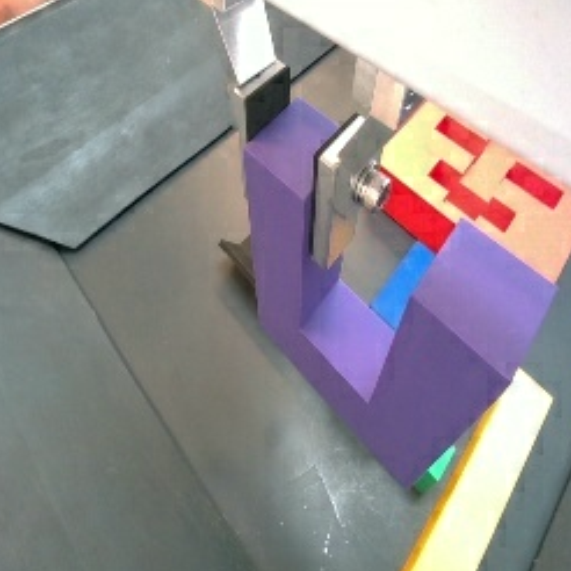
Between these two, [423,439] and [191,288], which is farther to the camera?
[191,288]

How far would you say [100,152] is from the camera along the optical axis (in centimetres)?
48.4

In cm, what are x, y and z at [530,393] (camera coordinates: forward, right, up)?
(36.0, 24.2, -8.0)

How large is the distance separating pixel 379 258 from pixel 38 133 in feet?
1.488

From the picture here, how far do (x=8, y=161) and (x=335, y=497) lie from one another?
48.1 cm

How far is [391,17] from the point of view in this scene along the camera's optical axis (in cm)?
6.6

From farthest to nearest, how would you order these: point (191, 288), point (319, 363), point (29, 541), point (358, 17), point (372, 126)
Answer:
point (191, 288)
point (29, 541)
point (319, 363)
point (372, 126)
point (358, 17)

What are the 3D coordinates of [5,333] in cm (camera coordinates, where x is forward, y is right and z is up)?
(33.5, -26.6, -3.4)

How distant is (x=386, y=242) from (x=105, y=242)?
1.240 ft

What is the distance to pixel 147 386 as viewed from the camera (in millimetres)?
397

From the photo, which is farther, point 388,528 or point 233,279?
point 233,279

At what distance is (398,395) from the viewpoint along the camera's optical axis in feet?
0.444

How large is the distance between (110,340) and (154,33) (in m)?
0.338

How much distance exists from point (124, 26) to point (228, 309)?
13.27 inches

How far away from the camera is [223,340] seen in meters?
0.423

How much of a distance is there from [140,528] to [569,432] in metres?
0.426

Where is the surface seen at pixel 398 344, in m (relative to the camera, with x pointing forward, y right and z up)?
(0.119, 0.037, -0.015)

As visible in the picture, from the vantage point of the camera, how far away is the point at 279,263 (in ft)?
0.501

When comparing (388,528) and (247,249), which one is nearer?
(388,528)

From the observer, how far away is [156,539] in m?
0.287

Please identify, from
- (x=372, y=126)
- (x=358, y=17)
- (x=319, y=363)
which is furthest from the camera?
(x=319, y=363)

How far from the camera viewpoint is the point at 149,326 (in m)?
0.429

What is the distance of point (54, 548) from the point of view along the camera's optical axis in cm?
24.2
